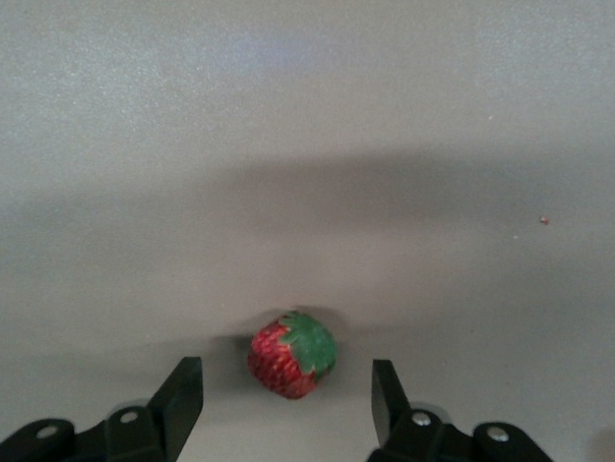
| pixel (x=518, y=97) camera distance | 151 mm |
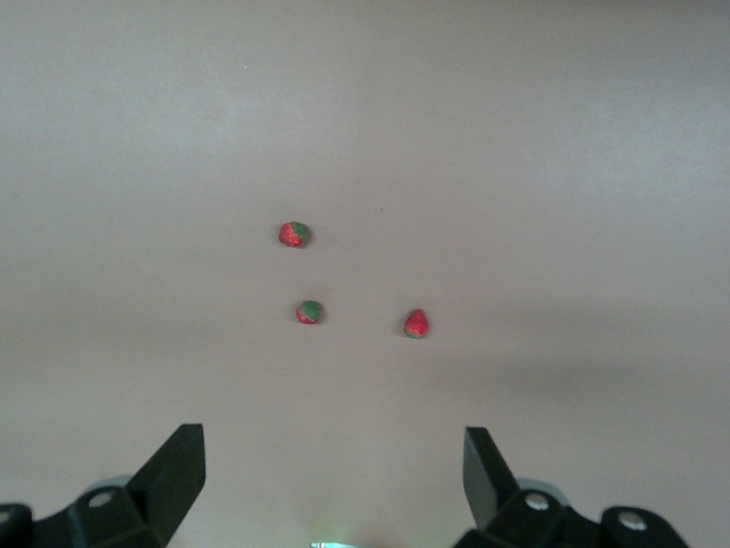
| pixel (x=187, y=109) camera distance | 560 mm |
